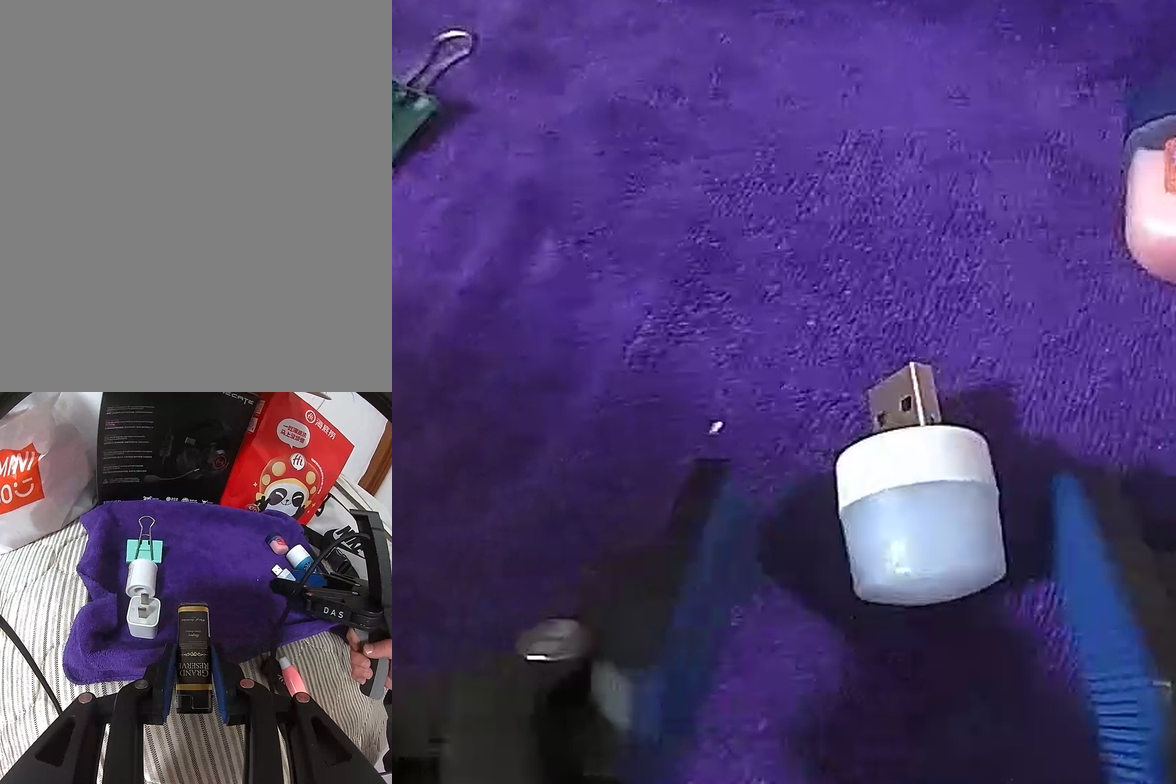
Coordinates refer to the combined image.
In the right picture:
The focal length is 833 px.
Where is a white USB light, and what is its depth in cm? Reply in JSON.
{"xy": [920, 515], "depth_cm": 11.0}
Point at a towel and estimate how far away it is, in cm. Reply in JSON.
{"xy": [749, 232], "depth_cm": 16.6}
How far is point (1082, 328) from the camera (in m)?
0.145
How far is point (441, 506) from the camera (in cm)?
13.8
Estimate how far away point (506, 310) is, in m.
0.162
